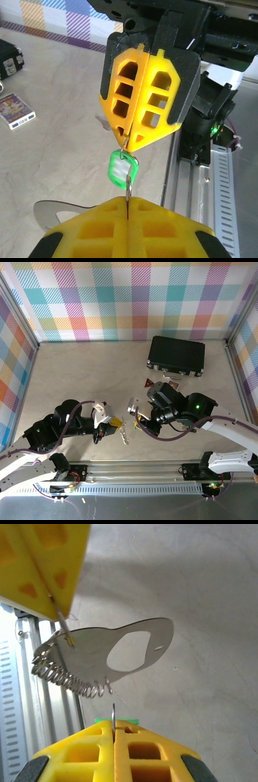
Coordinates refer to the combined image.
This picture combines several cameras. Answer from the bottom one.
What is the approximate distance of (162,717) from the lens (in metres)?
0.33

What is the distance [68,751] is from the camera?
0.07 meters

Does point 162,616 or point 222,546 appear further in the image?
point 222,546

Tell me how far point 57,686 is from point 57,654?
0.855 ft

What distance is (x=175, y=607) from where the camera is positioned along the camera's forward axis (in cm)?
37.9

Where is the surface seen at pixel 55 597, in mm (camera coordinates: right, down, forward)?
(-26, -20, 74)

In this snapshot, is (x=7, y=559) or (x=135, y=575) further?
(x=135, y=575)

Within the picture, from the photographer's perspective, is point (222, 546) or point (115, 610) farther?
point (222, 546)

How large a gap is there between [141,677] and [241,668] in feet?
0.52

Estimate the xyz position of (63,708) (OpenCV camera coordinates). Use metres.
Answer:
(-0.106, 0.090, 0.334)

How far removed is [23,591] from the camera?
6.9cm

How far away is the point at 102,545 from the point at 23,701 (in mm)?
330

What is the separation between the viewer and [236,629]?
1.205 ft

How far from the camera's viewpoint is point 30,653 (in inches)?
14.08

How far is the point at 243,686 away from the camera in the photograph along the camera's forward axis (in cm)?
34.3

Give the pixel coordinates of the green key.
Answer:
(131,720)

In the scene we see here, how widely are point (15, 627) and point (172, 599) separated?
0.29m

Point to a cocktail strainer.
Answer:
(102,650)

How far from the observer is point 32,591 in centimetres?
7.0
